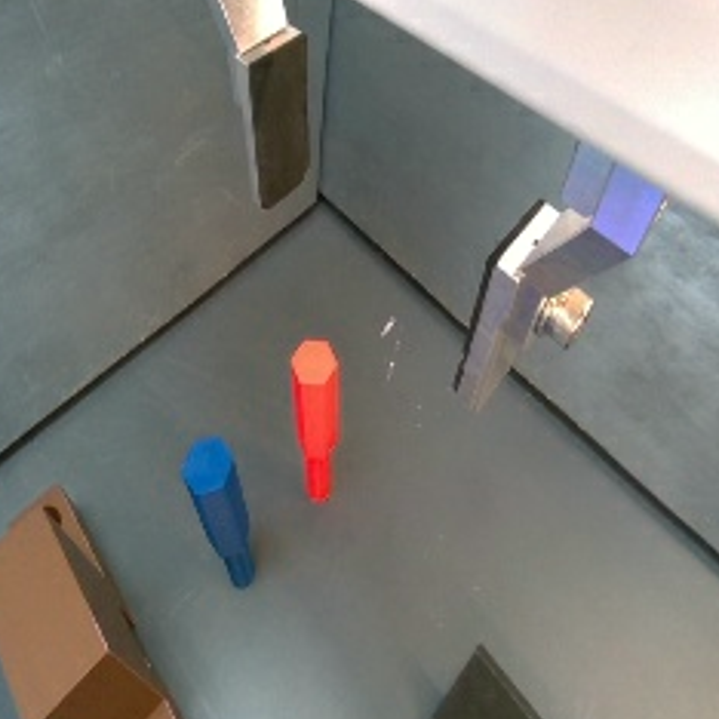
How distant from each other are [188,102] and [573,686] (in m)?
0.389

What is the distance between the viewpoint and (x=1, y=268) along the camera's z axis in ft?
0.983

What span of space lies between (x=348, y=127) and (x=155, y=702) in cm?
36.0

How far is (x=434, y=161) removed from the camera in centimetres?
39.0

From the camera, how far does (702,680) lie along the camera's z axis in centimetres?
26.7

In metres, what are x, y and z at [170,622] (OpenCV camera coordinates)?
(-0.108, 0.113, 0.268)

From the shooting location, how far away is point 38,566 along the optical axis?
18.0 centimetres

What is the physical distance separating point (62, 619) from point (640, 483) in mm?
331

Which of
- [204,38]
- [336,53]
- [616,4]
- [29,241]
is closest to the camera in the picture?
[616,4]

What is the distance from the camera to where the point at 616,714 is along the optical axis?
0.258 metres

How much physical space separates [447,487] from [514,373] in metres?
0.092

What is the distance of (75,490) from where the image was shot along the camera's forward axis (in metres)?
0.302

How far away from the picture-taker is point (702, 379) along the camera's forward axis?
0.298 metres

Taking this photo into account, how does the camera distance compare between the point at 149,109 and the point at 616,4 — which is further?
the point at 149,109

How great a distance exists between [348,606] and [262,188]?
191mm

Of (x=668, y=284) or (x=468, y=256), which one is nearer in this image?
(x=668, y=284)

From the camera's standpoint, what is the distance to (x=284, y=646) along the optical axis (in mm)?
265

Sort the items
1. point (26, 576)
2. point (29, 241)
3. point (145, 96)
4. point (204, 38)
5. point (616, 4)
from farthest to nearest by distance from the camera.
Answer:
point (204, 38) > point (145, 96) > point (29, 241) > point (26, 576) > point (616, 4)

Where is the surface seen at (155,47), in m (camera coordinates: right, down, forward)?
(-0.151, -0.174, 0.349)

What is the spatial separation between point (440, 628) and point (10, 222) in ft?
1.082

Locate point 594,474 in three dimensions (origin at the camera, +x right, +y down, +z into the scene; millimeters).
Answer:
(156, 57, 324)

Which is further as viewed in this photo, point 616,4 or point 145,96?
point 145,96

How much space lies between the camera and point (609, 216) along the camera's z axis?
9.4 cm
